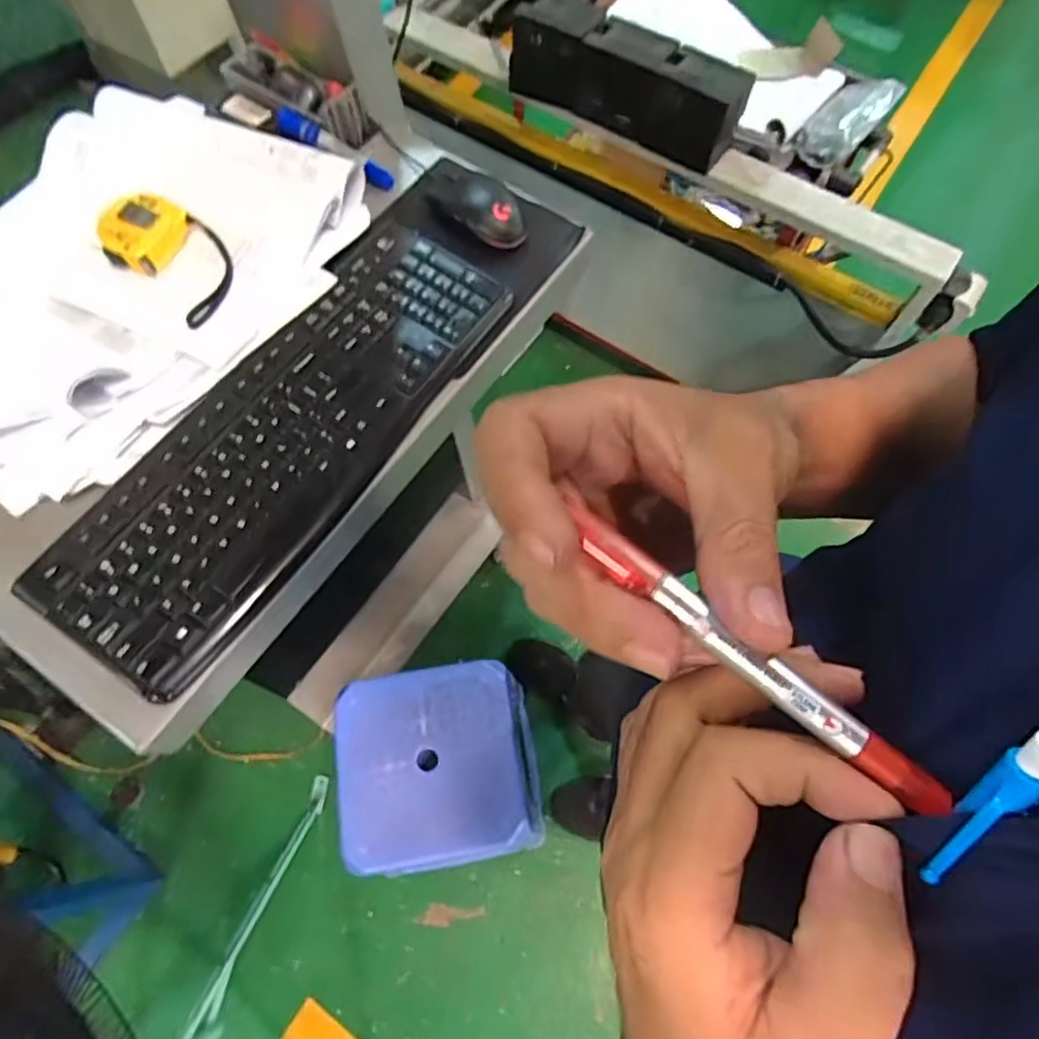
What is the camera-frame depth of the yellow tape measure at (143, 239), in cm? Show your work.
Edges: (96, 232), (189, 232)
True size across the line of sight: about 8.4 cm
Apparent size = 189 - 96 = 93 px
Focal length: about 630 px
Distance from the camera = focal length * true size / apparent size = 630 * 8.4 / 93 = 56.9 cm
